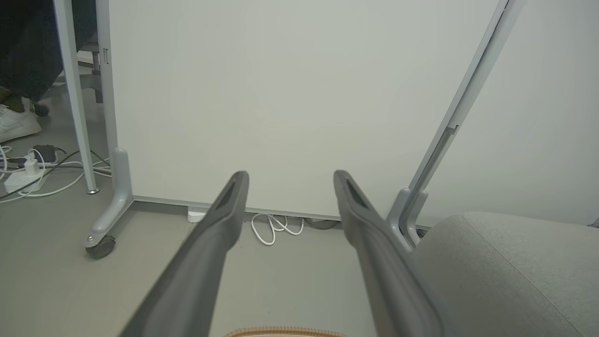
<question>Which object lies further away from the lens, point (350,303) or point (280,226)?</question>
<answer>Point (280,226)</answer>
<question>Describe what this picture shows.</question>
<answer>Two grey gripper fingers point towards a large white board on a wheeled stand, with white cables on the floor and a rounded grey upholstered piece to the right.</answer>
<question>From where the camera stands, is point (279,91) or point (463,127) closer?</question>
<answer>Point (279,91)</answer>
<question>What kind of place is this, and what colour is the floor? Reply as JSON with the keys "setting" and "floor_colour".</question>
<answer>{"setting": "indoor room", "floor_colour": "grey"}</answer>
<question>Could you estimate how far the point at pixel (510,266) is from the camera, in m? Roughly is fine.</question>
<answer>0.44 metres</answer>
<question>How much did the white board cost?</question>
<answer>The photo doesn't show what the board cost, so I can't tell.</answer>
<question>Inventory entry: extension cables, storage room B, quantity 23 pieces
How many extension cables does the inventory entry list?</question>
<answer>The entry lists 23 pieces.</answer>
